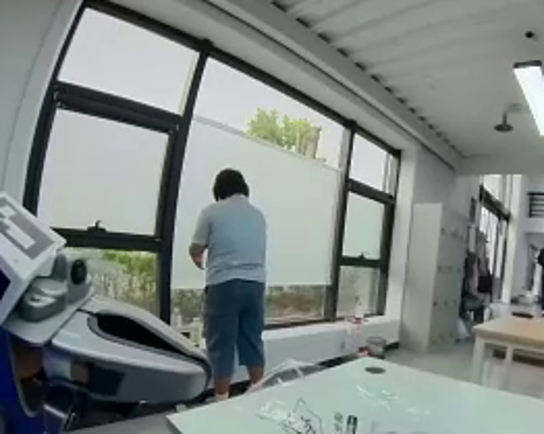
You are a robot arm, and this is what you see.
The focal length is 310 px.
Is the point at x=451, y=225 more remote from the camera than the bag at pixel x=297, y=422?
Yes.
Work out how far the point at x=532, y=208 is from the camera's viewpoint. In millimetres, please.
3843 millimetres.
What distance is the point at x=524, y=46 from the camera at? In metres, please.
1.808 metres.
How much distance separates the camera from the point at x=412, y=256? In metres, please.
3.436 metres.
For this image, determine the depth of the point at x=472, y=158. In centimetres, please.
403.0 centimetres.
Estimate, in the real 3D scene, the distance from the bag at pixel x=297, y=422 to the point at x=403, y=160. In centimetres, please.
382.4 centimetres.
